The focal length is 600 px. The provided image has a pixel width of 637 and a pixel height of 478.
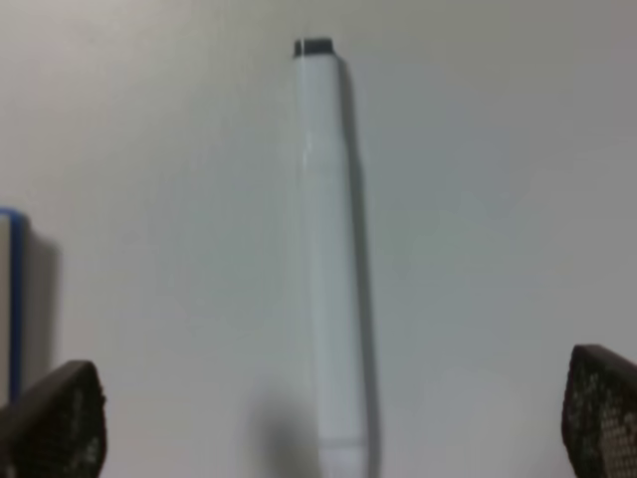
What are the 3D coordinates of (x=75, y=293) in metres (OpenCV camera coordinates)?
(-0.074, 0.016, 0.185)

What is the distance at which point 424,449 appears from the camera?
7.61 inches

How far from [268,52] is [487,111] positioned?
0.237 feet

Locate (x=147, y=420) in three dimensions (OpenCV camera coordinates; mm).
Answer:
(-53, 56, 189)

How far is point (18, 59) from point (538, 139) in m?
0.16

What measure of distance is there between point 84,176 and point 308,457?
4.35 inches

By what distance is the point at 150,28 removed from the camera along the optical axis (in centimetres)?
18.9

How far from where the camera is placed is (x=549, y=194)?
19.7 centimetres

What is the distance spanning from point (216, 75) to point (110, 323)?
0.274 ft

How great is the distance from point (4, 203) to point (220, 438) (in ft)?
0.31

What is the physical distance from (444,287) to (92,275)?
110 mm

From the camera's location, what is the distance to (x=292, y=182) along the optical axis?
0.636ft

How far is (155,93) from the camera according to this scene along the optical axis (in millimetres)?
188

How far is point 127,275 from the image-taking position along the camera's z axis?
0.611 ft

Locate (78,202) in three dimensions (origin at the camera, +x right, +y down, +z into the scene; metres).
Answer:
(-0.073, -0.011, 0.184)

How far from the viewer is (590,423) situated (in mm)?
107

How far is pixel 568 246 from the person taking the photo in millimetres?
198

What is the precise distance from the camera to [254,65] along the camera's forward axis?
19.2cm
